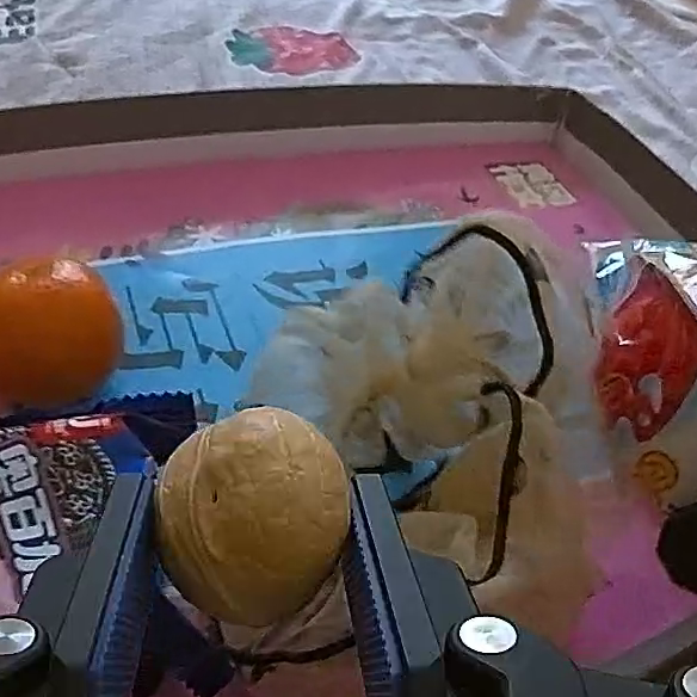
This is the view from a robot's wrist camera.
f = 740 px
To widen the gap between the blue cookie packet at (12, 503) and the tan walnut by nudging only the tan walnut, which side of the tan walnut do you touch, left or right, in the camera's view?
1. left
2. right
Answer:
1.
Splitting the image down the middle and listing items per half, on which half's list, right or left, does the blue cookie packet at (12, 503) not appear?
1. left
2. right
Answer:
2.
